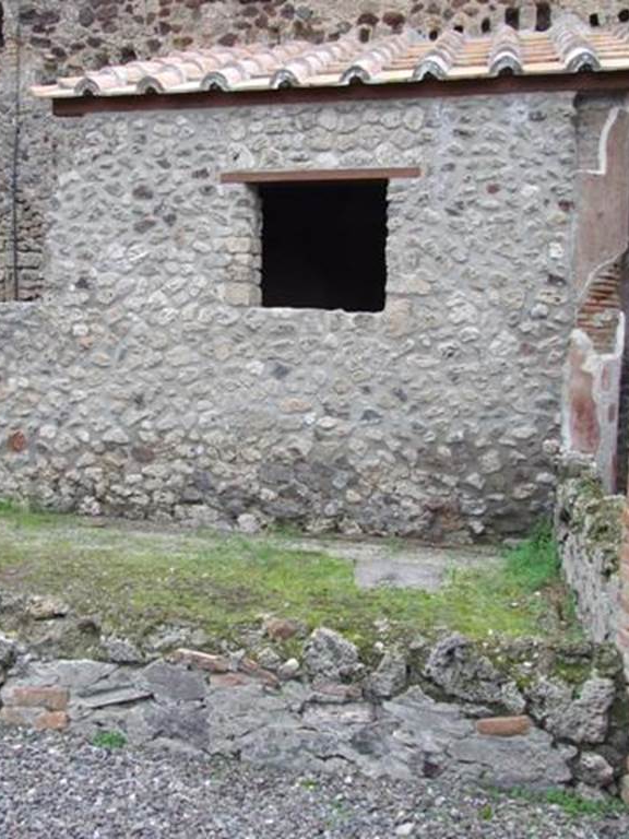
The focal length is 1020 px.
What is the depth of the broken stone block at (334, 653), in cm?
394.1
